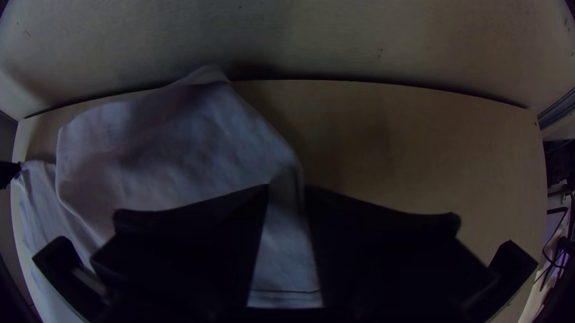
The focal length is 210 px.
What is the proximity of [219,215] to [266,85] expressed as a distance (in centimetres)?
9.7

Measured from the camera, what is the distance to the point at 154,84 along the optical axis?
0.520 feet

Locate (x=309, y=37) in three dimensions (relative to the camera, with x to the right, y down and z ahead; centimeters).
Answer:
(1.4, -6.2, 11.8)

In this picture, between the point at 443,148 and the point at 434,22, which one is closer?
the point at 434,22

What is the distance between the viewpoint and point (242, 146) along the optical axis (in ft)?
0.36

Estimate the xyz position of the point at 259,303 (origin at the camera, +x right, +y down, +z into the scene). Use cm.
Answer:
(-1.5, 9.1, 8.4)

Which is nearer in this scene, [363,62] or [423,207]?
[423,207]

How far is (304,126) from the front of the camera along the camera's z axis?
0.404 feet

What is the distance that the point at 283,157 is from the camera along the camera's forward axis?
0.11 m

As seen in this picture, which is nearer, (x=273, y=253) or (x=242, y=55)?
(x=273, y=253)

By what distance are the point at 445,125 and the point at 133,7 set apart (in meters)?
0.23

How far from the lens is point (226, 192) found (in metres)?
0.10

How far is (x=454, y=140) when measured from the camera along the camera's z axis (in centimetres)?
11.6

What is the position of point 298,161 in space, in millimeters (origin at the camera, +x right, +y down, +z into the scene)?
(7, 13, 110)

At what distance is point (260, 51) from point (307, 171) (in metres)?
0.09

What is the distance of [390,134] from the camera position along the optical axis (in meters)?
0.12

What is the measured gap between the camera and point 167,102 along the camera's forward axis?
0.371 feet

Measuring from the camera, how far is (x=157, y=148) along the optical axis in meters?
0.11

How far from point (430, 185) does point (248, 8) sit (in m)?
0.16

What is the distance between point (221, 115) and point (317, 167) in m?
0.06

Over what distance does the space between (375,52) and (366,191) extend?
0.09 m
